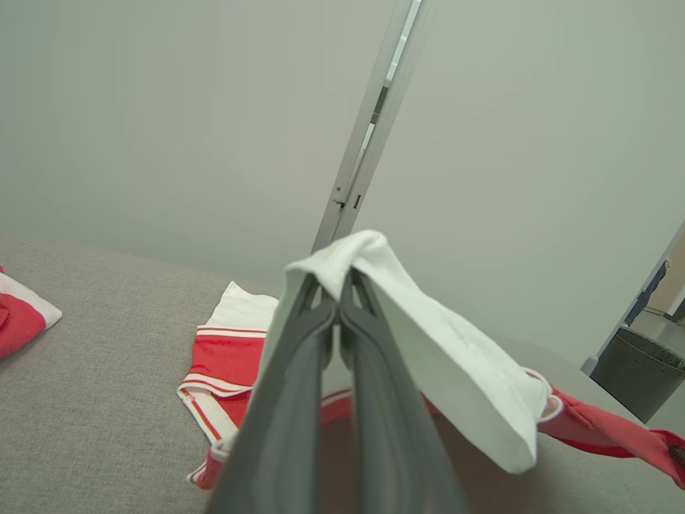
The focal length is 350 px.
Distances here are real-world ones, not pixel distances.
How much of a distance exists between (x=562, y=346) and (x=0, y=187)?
1.540 m

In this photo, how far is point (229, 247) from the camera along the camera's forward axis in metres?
0.805

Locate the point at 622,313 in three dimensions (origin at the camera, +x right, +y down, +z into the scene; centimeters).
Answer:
(87.7, 17.5, 111.4)

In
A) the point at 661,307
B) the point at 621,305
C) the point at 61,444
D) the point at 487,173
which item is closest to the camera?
the point at 61,444

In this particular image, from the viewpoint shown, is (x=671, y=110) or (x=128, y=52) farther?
(x=671, y=110)

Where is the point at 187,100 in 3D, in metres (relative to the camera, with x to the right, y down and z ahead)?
(-0.312, -0.316, 0.669)

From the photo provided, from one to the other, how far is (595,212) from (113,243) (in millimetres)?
1217

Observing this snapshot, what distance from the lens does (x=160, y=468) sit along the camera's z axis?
0.777ft

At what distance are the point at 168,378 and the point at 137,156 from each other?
572 millimetres

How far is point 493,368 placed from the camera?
0.378 ft

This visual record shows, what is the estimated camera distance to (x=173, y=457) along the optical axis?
246mm

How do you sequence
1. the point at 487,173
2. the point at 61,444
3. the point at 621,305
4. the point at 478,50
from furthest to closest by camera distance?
the point at 621,305 → the point at 487,173 → the point at 478,50 → the point at 61,444

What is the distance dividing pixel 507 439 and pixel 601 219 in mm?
1086

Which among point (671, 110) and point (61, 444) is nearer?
point (61, 444)

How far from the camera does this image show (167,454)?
247 millimetres

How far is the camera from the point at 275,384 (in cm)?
6.4

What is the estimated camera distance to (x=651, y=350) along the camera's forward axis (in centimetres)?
133.0

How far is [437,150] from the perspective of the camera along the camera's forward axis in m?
0.806

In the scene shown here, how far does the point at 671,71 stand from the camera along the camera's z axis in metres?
0.835

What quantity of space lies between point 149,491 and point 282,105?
677 millimetres

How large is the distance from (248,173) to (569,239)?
86.3 centimetres

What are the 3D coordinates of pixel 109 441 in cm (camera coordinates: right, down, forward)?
(-16.6, 13.2, 23.8)

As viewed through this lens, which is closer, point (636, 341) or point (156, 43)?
point (156, 43)
